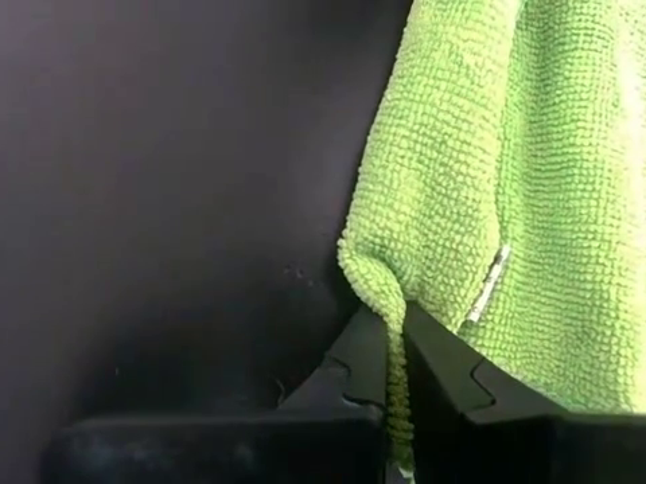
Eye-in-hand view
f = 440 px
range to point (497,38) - 102mm
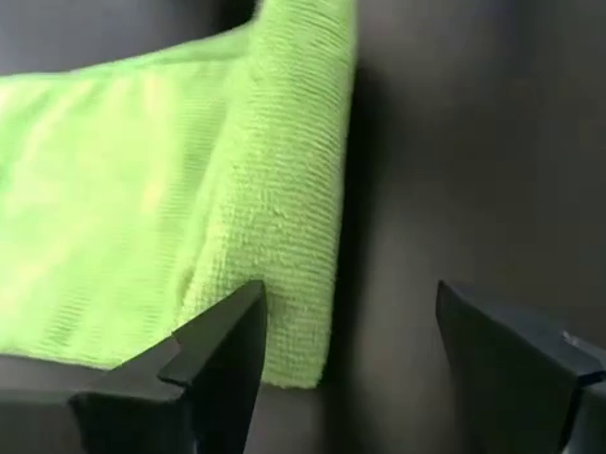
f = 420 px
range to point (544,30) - 169mm
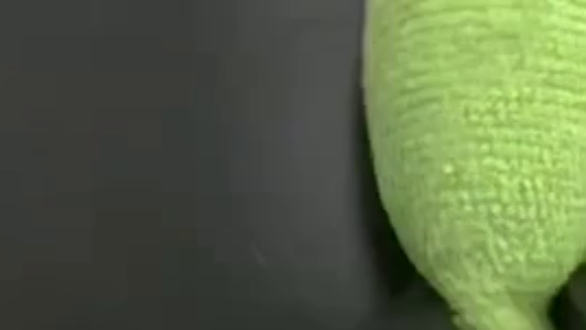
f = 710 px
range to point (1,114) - 122mm
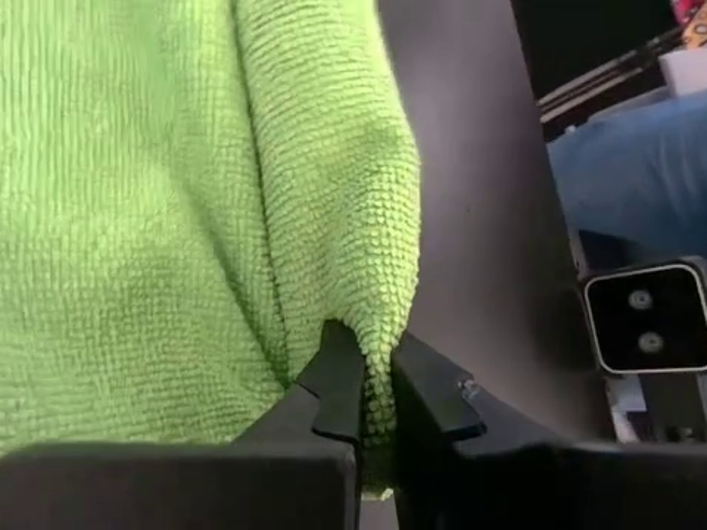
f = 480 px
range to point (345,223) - 110mm
